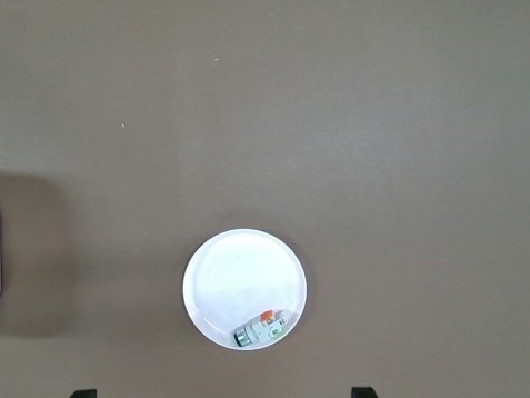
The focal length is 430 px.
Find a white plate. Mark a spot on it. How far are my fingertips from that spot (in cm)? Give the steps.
Where the fingertips would meet: at (225, 396), depth ~ 16.4 cm
White plate: at (245, 274), depth ~ 65.1 cm
Ahead = object depth - fingertip depth = 65.1 - 16.4 = 48.7 cm
Right of the fingertips ~ -0.2 cm
Down from the fingertips ~ -0.8 cm
Straight-line distance = sqrt(ahead**2 + right**2 + down**2) = sqrt(48.7**2 + (-0.2)**2 + (-0.8)**2) = 48.7 cm
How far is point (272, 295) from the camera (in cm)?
65.2
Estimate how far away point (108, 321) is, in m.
0.672
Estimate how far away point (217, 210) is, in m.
0.646
